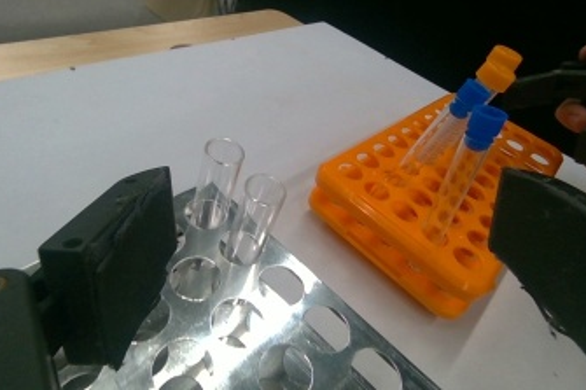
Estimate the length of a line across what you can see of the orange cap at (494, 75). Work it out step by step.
Real size ≈ 2.0 cm
Opposite edges: (481, 67), (509, 85)
Apparent size = √((509 − 481)² + (85 − 67)²) = 33 px
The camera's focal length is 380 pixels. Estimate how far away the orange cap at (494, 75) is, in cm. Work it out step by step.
Depth = focal length × real size ÷ apparent size = 380 × 2.0 ÷ 33 = 23.0 cm
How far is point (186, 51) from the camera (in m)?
0.428
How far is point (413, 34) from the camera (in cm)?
112.0
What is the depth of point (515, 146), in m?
0.347
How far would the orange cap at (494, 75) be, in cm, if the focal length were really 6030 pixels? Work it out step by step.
Depth = focal length × real size ÷ apparent size = 6030 × 2.0 ÷ 33 = 365.5 cm
